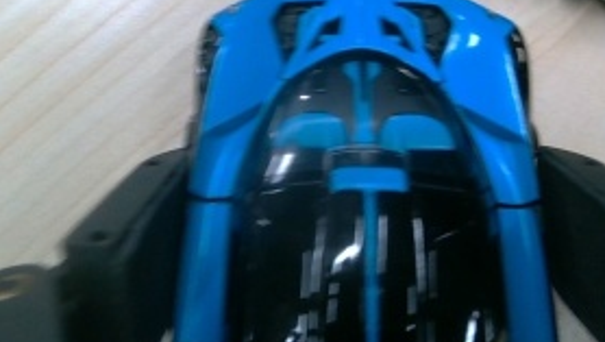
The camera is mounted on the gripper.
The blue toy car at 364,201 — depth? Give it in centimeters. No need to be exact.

7 cm

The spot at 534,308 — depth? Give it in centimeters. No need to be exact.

7 cm

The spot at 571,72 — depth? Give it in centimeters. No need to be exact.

12 cm

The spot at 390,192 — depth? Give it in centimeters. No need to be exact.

7 cm

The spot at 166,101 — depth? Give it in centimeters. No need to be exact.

12 cm

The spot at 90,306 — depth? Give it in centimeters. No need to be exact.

6 cm

